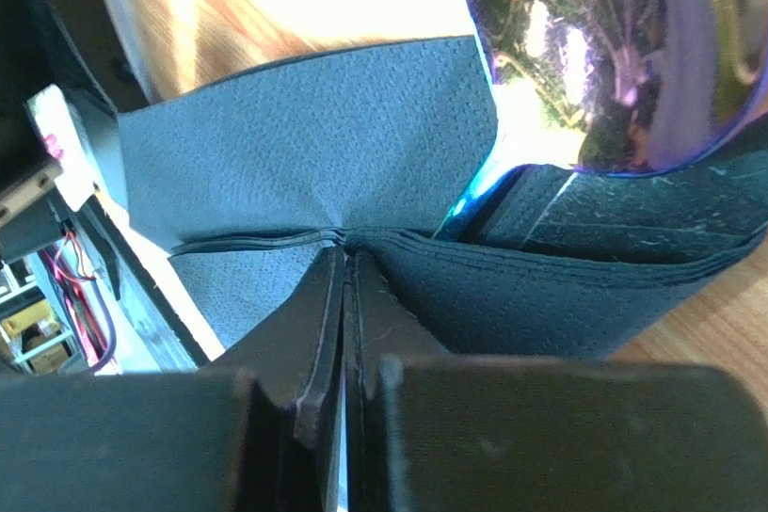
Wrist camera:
Input: How big is the sideways gap from the hand to the spoon at (616, 11), and which way (centimeters)? Answer in JSON. Positive means right.
Output: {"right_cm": 2.9}
